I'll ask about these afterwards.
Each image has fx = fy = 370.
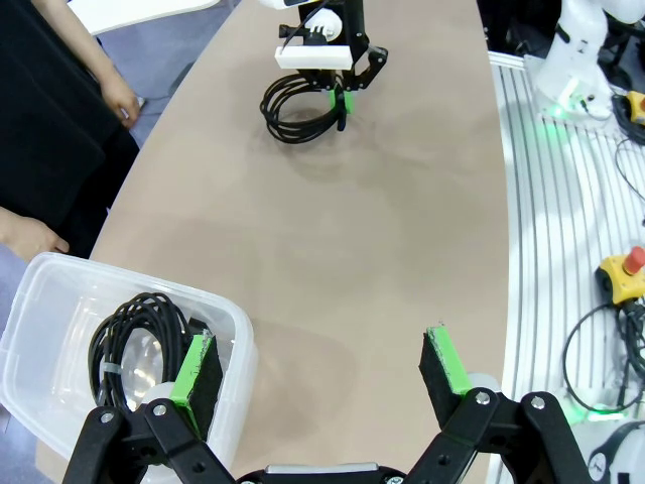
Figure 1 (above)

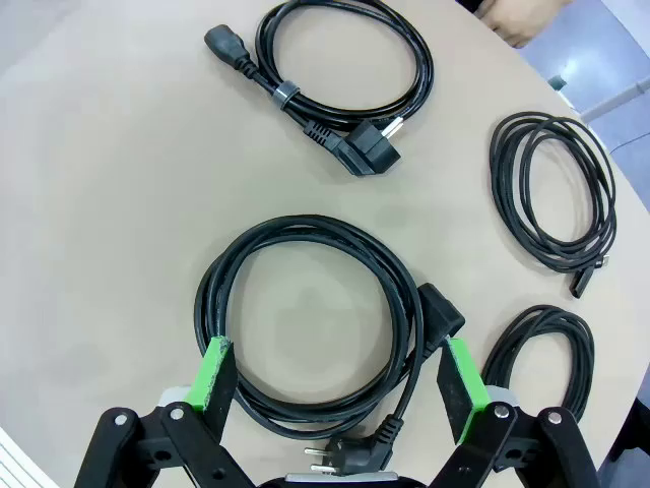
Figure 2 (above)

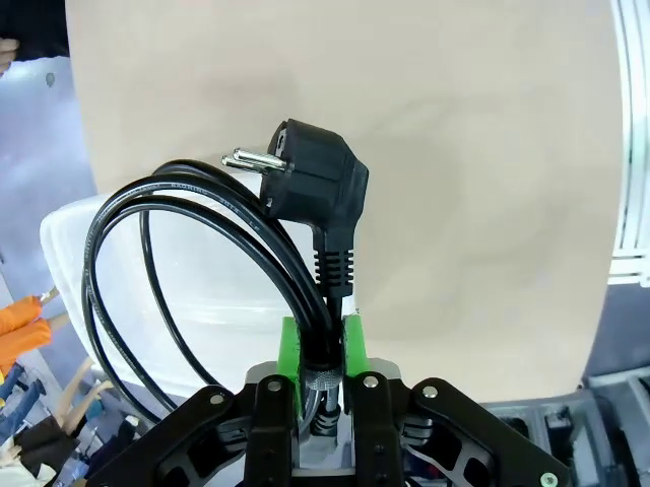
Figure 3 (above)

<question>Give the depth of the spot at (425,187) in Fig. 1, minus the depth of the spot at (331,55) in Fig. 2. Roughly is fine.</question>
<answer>20 centimeters.</answer>
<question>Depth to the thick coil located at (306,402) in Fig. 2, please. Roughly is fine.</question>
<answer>Approximately 25 centimeters.</answer>
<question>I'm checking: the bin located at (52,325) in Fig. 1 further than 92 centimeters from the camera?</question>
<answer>No.</answer>
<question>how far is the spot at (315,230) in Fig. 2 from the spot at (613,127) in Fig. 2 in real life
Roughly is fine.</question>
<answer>Approximately 203 centimeters.</answer>
